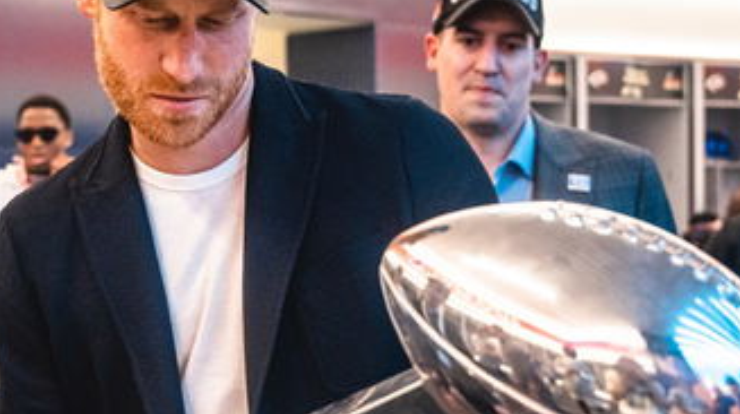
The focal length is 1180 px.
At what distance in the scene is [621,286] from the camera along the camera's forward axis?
0.61m

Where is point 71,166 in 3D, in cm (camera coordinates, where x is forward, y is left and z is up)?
(108, 27, 4)

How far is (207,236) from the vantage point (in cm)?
102

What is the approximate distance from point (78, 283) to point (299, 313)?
198 millimetres

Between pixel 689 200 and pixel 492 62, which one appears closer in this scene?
pixel 492 62

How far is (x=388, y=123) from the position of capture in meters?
1.04

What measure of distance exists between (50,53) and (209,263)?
4.49 m

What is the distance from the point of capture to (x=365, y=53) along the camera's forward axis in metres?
6.57

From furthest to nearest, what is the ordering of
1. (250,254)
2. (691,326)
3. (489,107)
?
(489,107) > (250,254) > (691,326)

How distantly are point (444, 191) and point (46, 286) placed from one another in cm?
35

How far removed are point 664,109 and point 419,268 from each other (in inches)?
317

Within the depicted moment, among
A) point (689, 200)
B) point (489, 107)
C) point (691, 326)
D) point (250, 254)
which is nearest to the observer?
point (691, 326)

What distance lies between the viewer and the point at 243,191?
1.03 m

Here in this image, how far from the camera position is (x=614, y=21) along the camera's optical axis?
26.2ft

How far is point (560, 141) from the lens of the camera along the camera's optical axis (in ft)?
7.11

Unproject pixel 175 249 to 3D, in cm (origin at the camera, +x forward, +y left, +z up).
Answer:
(101, 17, -4)

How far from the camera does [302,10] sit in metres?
6.18

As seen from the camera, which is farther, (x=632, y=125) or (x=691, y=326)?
(x=632, y=125)

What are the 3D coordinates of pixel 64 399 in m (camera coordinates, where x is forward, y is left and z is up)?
(1.02, 0.26, -0.17)

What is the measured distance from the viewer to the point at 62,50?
17.4 ft

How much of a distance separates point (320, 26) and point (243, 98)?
5.67m

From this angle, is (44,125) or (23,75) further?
(23,75)

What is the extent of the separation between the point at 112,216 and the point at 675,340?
1.84 ft
